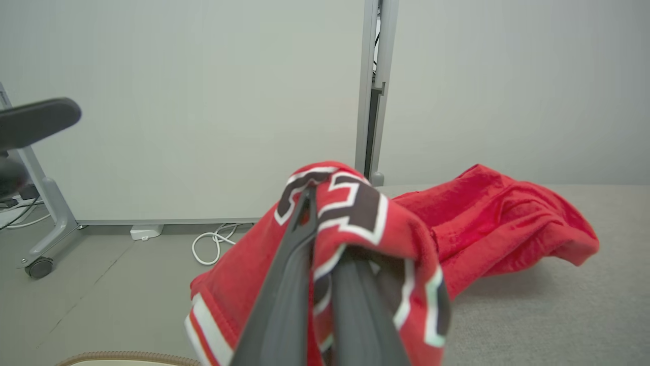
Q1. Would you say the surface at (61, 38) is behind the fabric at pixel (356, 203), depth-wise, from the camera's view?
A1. yes

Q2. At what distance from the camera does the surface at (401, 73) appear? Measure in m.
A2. 0.628m

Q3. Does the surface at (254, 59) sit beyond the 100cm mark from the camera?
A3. no

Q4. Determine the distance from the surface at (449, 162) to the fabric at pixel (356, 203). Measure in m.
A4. 0.779m

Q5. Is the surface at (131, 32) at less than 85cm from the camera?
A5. yes

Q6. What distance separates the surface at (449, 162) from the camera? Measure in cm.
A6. 75.0cm

